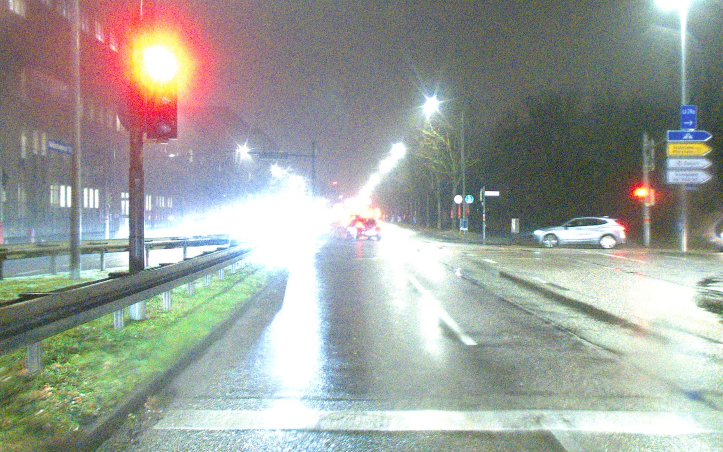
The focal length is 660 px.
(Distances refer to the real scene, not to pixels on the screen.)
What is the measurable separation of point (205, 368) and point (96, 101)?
6145 cm

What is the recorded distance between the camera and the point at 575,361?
7.36 meters

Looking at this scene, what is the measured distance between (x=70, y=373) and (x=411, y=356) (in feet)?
11.9

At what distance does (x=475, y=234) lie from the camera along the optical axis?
5049cm

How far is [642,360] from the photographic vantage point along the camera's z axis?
24.2 feet

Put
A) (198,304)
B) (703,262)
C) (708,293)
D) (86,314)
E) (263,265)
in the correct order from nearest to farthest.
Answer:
(86,314) < (198,304) < (708,293) < (263,265) < (703,262)

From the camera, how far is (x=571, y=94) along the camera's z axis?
6878cm

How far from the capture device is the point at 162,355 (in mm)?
6540

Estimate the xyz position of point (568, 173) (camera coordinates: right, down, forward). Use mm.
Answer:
(19653, -4790, 62784)

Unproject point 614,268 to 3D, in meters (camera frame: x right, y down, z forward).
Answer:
(7.30, 1.18, 19.10)

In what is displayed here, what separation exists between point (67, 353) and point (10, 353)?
2114 millimetres

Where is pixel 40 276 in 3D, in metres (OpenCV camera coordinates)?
(-7.09, 1.05, 14.80)

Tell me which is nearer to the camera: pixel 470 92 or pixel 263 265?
pixel 263 265

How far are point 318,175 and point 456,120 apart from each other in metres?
16.8

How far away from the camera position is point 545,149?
69684mm

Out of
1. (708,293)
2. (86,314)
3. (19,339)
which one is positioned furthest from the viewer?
(708,293)

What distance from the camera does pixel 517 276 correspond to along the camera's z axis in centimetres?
1749

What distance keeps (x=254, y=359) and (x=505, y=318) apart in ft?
15.1

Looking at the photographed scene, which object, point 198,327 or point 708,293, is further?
point 708,293

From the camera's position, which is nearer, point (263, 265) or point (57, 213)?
point (263, 265)

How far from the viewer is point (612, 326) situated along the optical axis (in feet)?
31.8

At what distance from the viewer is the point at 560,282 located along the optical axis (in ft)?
51.6

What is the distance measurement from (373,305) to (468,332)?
9.88 ft
